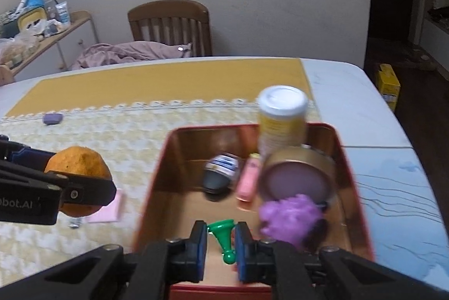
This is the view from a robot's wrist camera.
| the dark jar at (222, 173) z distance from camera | 32 centimetres |
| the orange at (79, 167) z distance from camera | 18 centimetres |
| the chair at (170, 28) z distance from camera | 117 centimetres |
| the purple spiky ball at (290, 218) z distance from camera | 23 centimetres |
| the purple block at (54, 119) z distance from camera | 48 centimetres |
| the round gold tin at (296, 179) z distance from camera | 25 centimetres |
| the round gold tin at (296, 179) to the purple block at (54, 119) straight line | 46 centimetres |
